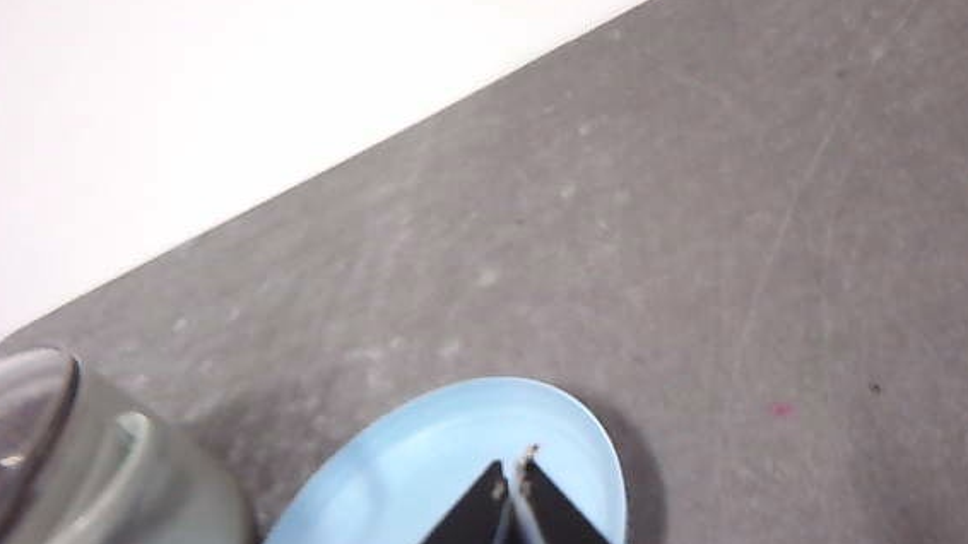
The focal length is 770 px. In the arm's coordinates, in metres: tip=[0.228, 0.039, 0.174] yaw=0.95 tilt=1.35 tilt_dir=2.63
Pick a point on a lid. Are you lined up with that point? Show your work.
Lid: pixel (14, 401)
Spot straight below the gripper: below the picture
Error right in the picture ≈ -0.333 m
Error up in the picture ≈ 0.237 m
Picture right, in the arm's axes = (cos(yaw), sin(yaw)) = (cos(0.95), sin(0.95)) = (0.582, 0.813)
Picture up, in the arm's axes = (-sin(yaw), cos(yaw)) = (-0.813, 0.582)
Move = error right × picture right + error up × picture up = -0.333 × (0.582, 0.813) + 0.237 × (-0.813, 0.582) = (-0.386, -0.133) m
New position = tip + move = (0.228, 0.039) + (-0.386, -0.133) = (-0.158, -0.094) m
Length of the move = √((-0.386)² + (-0.133)²) = 0.408 m
Lined up (within 0.02 m)? 0.408 ≥ 0.02, so no
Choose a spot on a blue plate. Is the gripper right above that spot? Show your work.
Blue plate: pixel (375, 500)
Spot straight below the gripper: below the picture
Error right in the picture ≈ -0.158 m
Error up in the picture ≈ 0.187 m
Picture right, in the arm's axes = (cos(yaw), sin(yaw)) = (cos(0.95), sin(0.95)) = (0.582, 0.813)
Picture up, in the arm's axes = (-sin(yaw), cos(yaw)) = (-0.813, 0.582)
Move = error right × picture right + error up × picture up = -0.158 × (0.582, 0.813) + 0.187 × (-0.813, 0.582) = (-0.244, -0.020) m
New position = tip + move = (0.228, 0.039) + (-0.244, -0.020) = (-0.016, 0.019) m
Length of the move = √((-0.244)² + (-0.020)²) = 0.245 m
Lined up (within 0.02 m)? 0.245 ≥ 0.02, so no
